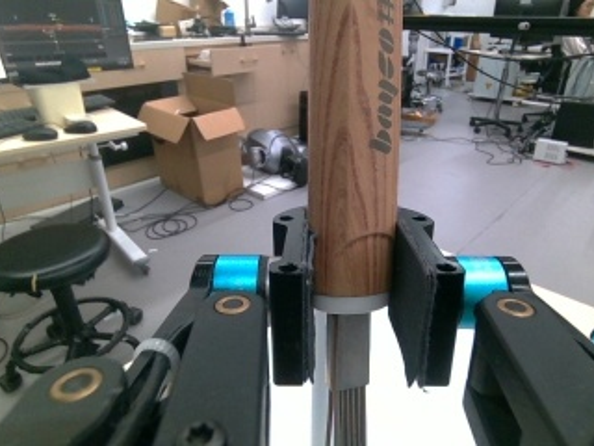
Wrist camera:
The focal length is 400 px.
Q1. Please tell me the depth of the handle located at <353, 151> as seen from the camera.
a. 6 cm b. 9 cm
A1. b.

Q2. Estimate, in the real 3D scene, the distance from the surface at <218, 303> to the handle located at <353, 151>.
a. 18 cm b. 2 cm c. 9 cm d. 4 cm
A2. d.

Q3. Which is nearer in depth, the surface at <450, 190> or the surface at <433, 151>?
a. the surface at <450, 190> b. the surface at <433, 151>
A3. a.

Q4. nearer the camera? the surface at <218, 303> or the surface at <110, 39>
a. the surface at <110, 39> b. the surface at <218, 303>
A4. b.

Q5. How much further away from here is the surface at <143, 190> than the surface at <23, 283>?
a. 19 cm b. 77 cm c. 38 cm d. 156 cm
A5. d.

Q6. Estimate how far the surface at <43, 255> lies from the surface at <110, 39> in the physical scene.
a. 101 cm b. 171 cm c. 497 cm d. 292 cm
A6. a.

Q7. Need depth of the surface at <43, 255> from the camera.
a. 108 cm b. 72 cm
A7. a.

